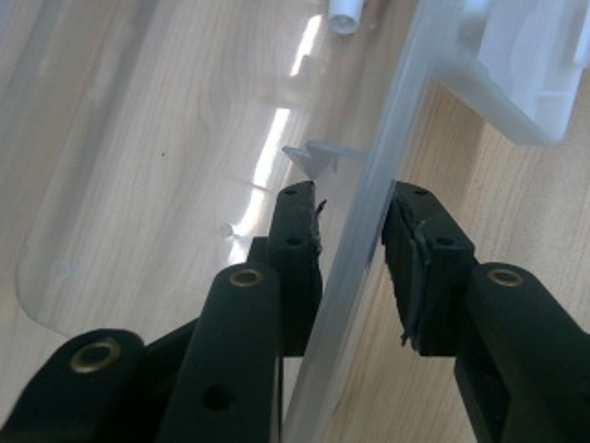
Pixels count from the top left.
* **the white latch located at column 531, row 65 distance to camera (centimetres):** 9.7
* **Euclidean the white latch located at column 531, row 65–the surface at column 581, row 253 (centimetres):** 8.3
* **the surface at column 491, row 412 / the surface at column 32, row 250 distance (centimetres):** 22.2
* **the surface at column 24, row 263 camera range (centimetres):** 21.1
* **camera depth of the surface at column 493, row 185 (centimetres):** 15.4
